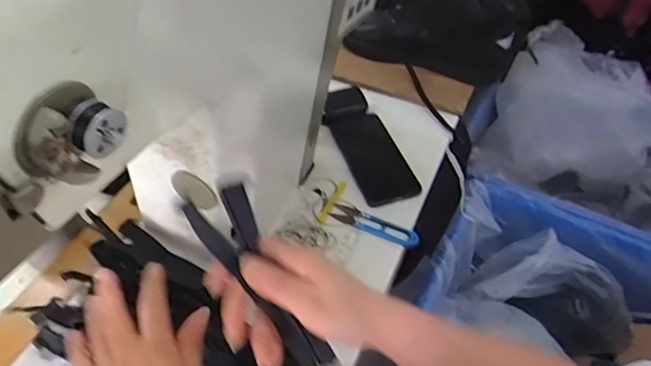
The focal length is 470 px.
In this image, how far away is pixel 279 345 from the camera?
357 mm

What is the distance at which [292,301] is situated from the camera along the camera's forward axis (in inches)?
12.85

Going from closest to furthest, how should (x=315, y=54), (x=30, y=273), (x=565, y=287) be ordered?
(x=315, y=54), (x=30, y=273), (x=565, y=287)

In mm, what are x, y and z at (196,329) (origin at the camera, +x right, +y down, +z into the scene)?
(-103, 118, 378)

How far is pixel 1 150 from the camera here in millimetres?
164

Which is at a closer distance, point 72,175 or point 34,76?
point 34,76

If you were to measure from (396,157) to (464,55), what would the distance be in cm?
21.5

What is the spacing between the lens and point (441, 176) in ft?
2.187

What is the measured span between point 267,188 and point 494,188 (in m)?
0.480

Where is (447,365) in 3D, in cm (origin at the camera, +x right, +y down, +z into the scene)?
(9.7, 14.4, 37.2)

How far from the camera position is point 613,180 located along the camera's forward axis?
3.113 feet

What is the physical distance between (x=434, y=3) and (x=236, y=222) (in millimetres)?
521

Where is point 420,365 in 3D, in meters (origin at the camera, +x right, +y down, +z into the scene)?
(0.074, 0.143, 0.369)

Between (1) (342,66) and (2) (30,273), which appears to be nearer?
(2) (30,273)

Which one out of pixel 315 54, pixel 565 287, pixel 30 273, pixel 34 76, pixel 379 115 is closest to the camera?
pixel 34 76

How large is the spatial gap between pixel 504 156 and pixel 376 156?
47.1cm

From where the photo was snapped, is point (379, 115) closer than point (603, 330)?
Yes

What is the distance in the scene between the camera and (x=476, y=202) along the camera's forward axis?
87.9 centimetres

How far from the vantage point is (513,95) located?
0.981 m

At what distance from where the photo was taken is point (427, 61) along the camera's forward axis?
77.6cm

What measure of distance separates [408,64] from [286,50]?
1.258 feet

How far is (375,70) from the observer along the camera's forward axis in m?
0.772

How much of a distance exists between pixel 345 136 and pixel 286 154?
0.467 feet
